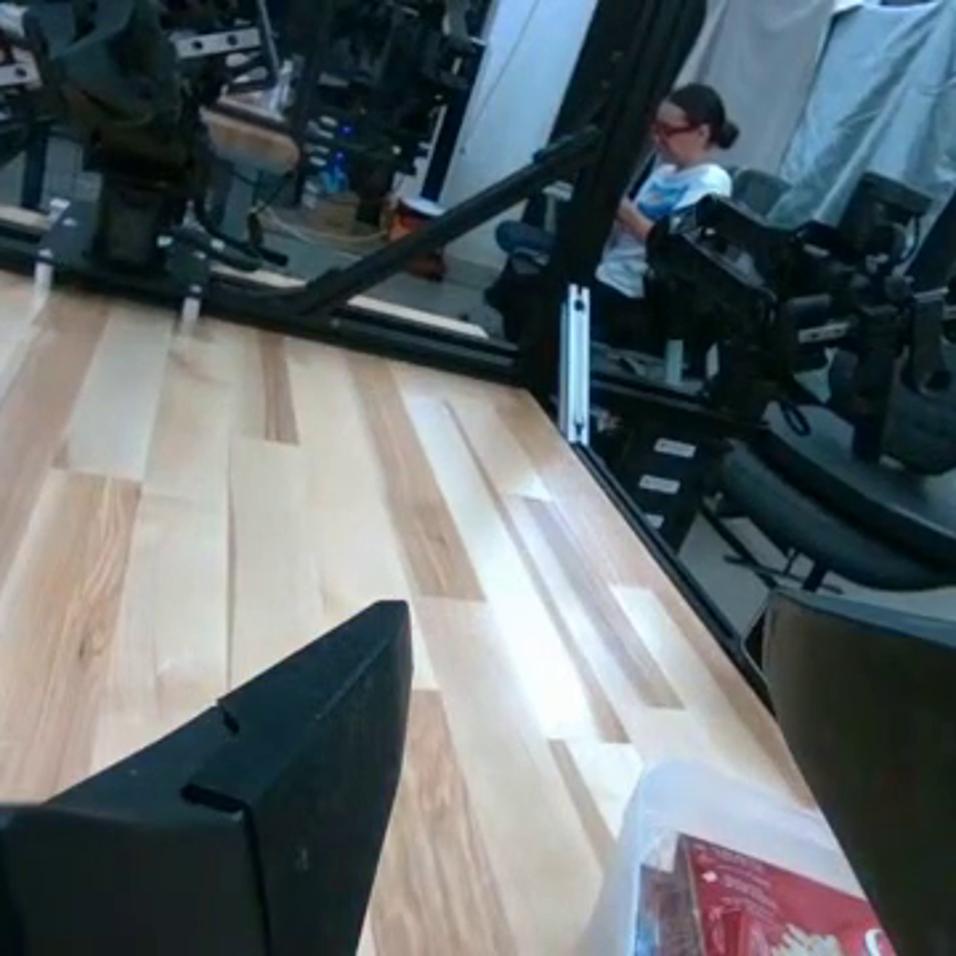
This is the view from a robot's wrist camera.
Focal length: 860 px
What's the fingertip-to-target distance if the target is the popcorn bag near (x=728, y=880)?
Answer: roughly 0.201 m
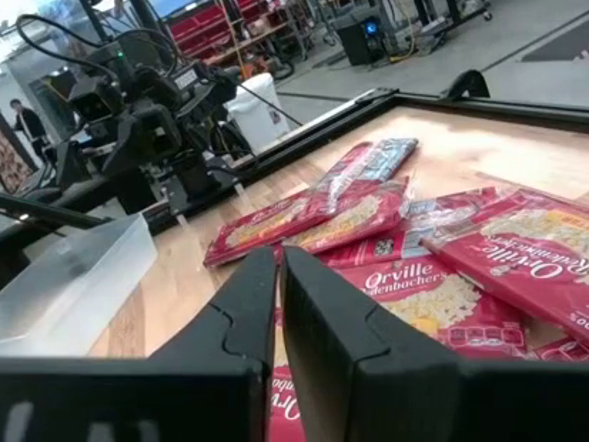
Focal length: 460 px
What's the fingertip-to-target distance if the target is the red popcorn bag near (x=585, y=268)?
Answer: roughly 0.281 m
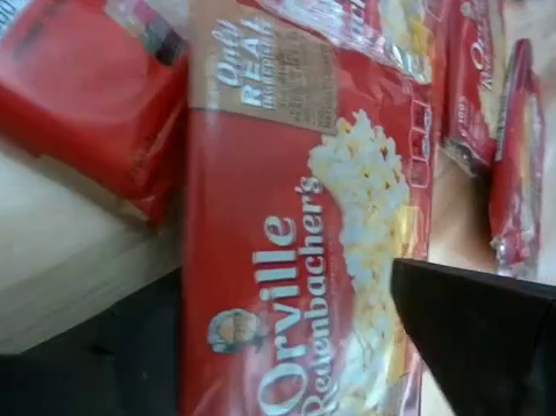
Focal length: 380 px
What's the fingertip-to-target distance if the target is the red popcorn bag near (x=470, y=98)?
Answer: roughly 0.150 m
